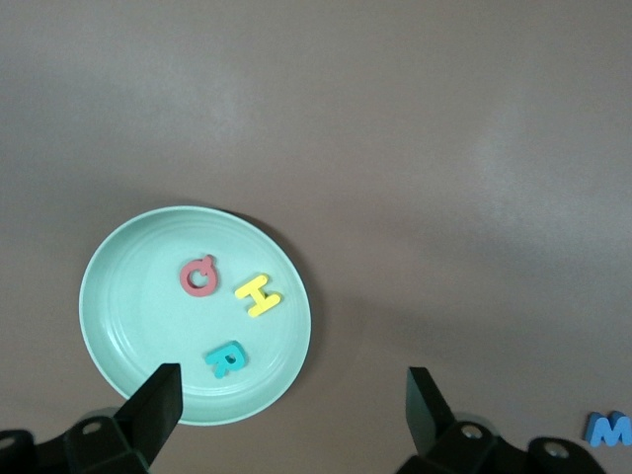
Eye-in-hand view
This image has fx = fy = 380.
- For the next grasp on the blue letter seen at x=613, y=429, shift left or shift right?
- Right
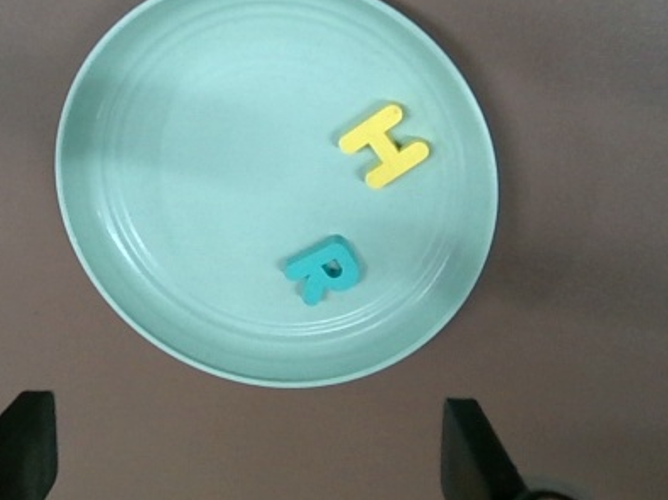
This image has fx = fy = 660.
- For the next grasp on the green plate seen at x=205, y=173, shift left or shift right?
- Left
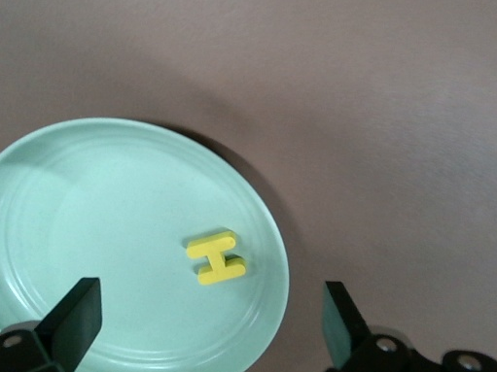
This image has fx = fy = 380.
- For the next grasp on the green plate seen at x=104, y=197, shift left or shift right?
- Left
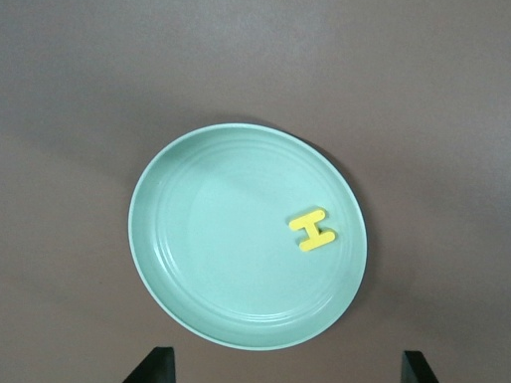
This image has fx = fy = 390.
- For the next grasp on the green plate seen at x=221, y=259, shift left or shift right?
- Left
